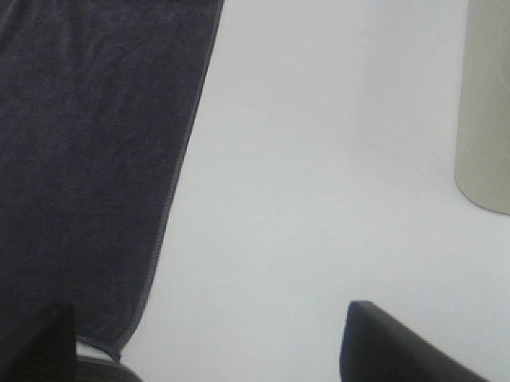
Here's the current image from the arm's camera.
> Are my fingertips within 0.2 m of the dark grey cloth at (50, 109)? Write 1 for yes and 0 for no.
0
